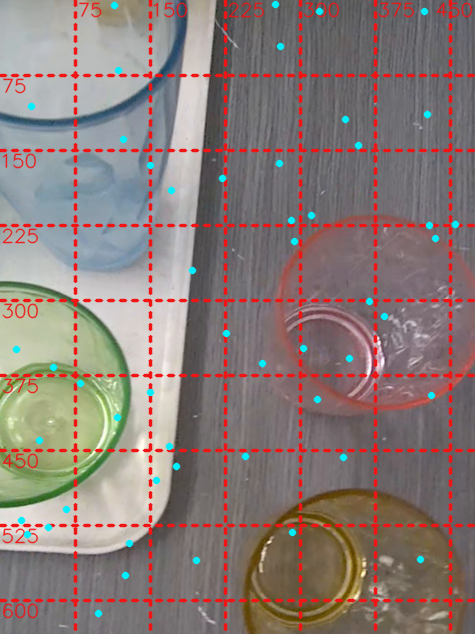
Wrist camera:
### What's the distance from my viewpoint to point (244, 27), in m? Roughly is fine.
0.38 m

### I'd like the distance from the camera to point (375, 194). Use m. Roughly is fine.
0.36 m

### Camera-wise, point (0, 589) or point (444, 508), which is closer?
Point (0, 589)

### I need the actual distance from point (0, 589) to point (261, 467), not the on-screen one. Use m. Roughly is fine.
0.14 m

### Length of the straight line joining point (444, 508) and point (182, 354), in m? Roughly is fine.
0.17 m

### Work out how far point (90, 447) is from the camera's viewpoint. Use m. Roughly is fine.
0.28 m

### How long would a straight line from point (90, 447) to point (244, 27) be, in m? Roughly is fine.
0.27 m

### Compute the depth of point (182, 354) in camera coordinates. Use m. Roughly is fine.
0.31 m

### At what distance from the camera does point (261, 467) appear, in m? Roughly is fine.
0.29 m

